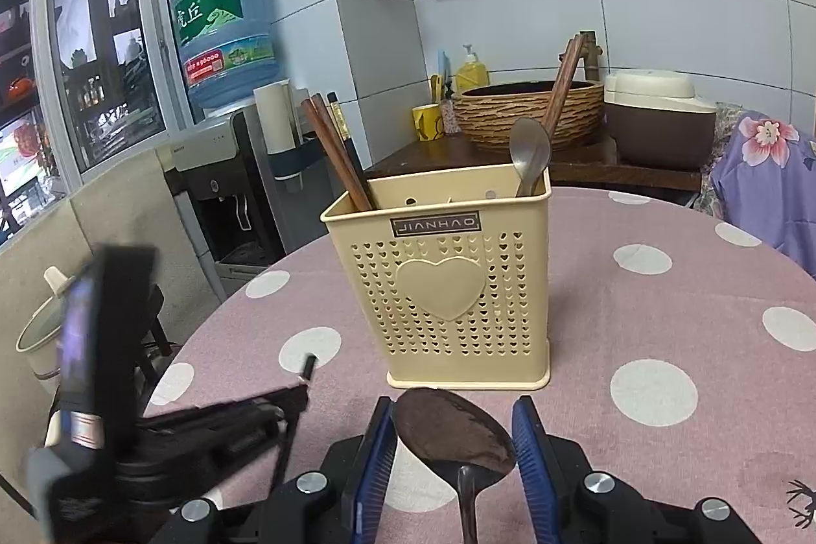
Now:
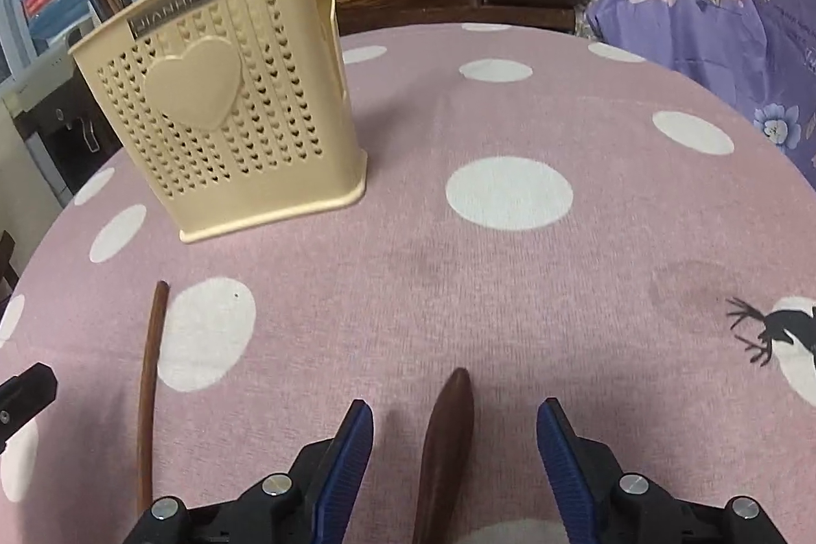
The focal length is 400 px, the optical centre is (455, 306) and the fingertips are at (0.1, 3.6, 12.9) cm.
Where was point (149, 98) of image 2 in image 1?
[398, 283]
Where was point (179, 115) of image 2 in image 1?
[422, 303]
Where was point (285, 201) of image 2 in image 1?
[490, 377]
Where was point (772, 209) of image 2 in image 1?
out of view
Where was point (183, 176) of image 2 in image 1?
[409, 341]
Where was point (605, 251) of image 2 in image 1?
[715, 446]
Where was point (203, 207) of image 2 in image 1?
[419, 366]
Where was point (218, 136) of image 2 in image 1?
[450, 325]
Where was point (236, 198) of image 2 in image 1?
[450, 366]
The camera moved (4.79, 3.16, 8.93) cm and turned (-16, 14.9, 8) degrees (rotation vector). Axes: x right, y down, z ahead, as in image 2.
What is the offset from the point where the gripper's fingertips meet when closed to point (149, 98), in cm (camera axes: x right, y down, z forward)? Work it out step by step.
Same point in image 1: (398, 283)
Lens distortion: too large to triangulate
Estimated depth ≈ 13.6 cm
Right of the camera ≈ -15.5 cm
Down from the camera ≈ -10.5 cm
Offset = (right, down, depth) - fingertips = (-15.5, -10.5, 13.6) - (0.1, 3.6, 12.9) = (-15.6, -14.1, 0.7) cm
If I closed now, would that point be between the fingertips? no
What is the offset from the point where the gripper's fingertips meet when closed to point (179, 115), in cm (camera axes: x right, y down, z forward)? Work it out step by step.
Same point in image 1: (422, 303)
Lens distortion: too large to triangulate
Estimated depth ≈ 15.0 cm
Right of the camera ≈ -14.0 cm
Down from the camera ≈ -9.7 cm
Offset = (right, down, depth) - fingertips = (-14.0, -9.7, 15.0) - (0.1, 3.6, 12.9) = (-14.1, -13.3, 2.1) cm
If I closed now, would that point be between the fingertips? no
